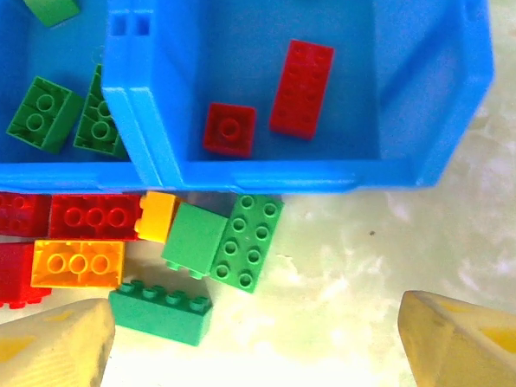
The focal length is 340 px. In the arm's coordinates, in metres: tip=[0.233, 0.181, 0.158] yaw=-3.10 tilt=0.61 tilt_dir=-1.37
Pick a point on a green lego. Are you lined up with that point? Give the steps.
Green lego: at (43, 120)
Where the gripper would land if it went straight down: (278, 267)
Error right in the image ≈ -0.164 m
Error up in the image ≈ 0.107 m
Image right, in the arm's axes = (cos(yaw), sin(yaw)) = (cos(-3.10), sin(-3.10)) = (-0.999, -0.042)
Image up, in the arm's axes = (-sin(yaw), cos(yaw)) = (0.042, -0.999)
Move = error right · image right + error up · image up = -0.164 · (-0.999, -0.042) + 0.107 · (0.042, -0.999) = (0.168, -0.100) m
New position = tip + move = (0.233, 0.181) + (0.168, -0.100) = (0.401, 0.081) m
Length of the move = √(0.168² + (-0.100)²) = 0.196 m
Lined up (within 0.02 m)? 0.196 ≥ 0.02, so no
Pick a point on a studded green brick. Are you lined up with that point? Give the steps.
Studded green brick: at (97, 135)
Where the gripper would land if it went straight down: (278, 267)
Error right in the image ≈ -0.123 m
Error up in the image ≈ 0.094 m
Image right, in the arm's axes = (cos(yaw), sin(yaw)) = (cos(-3.10), sin(-3.10)) = (-0.999, -0.042)
Image up, in the arm's axes = (-sin(yaw), cos(yaw)) = (0.042, -0.999)
Move = error right · image right + error up · image up = -0.123 · (-0.999, -0.042) + 0.094 · (0.042, -0.999) = (0.127, -0.089) m
New position = tip + move = (0.233, 0.181) + (0.127, -0.089) = (0.360, 0.092) m
Length of the move = √(0.127² + (-0.089)²) = 0.155 m
Lined up (within 0.02 m)? 0.155 ≥ 0.02, so no
